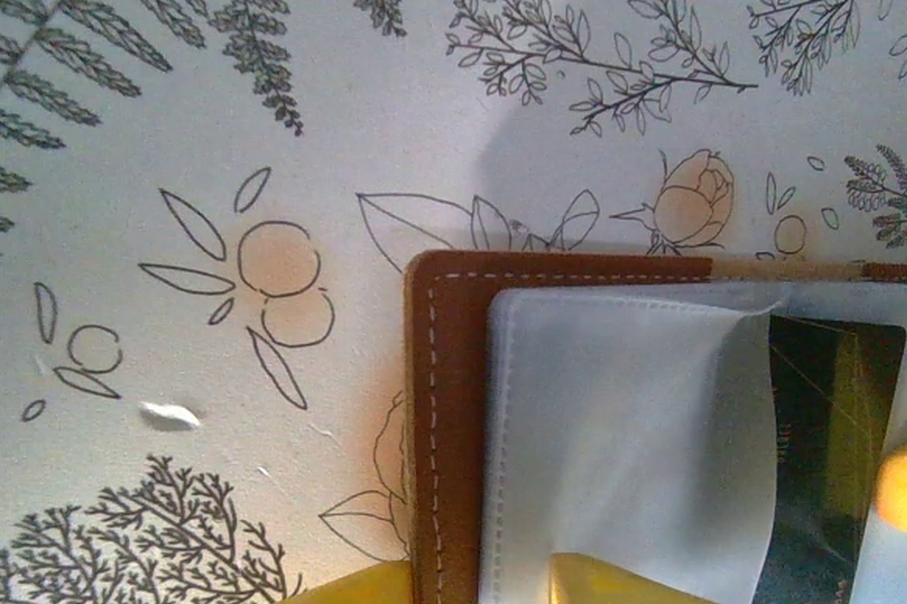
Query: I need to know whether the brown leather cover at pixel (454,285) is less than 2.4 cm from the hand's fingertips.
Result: No.
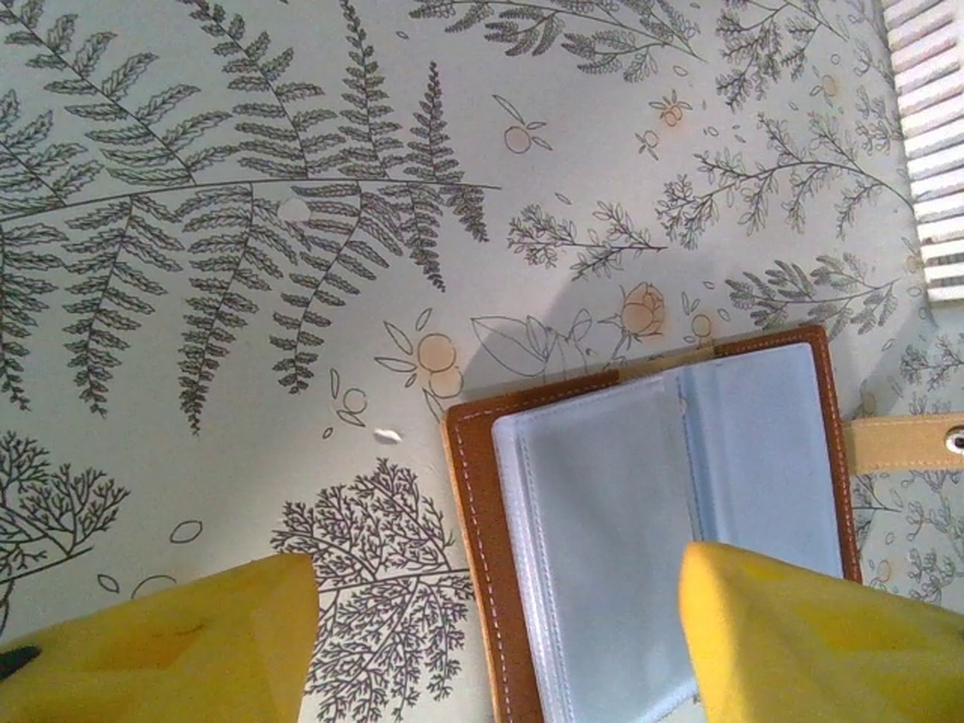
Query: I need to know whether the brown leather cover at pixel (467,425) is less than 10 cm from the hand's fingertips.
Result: Yes.
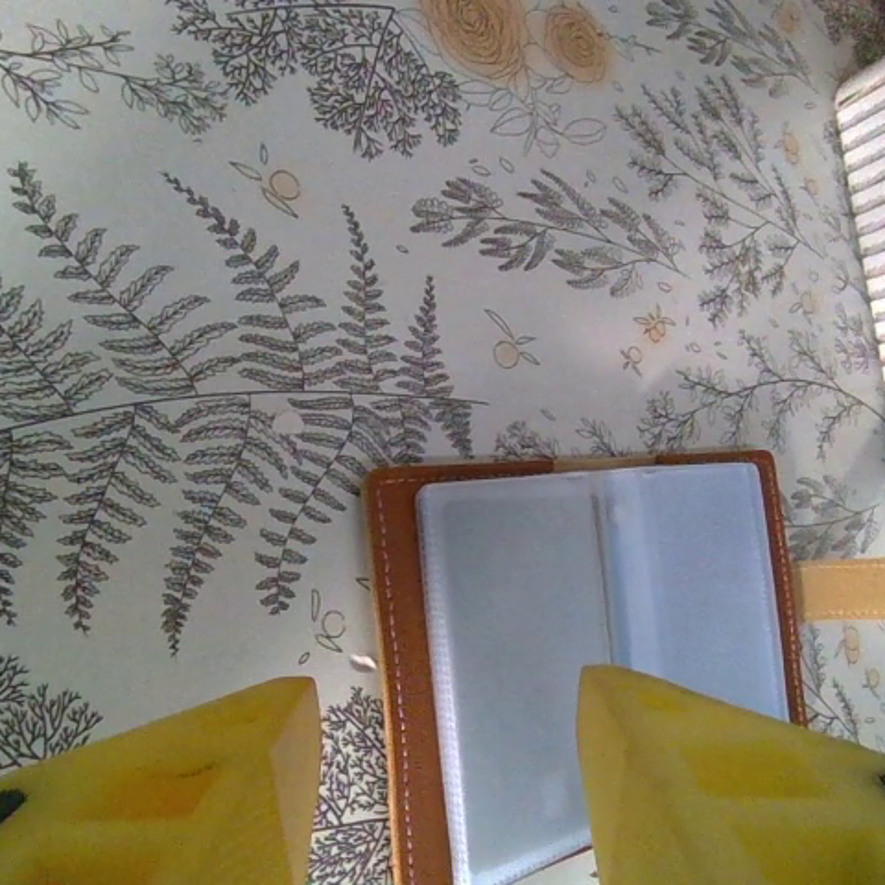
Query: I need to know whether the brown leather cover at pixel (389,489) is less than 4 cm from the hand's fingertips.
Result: No.
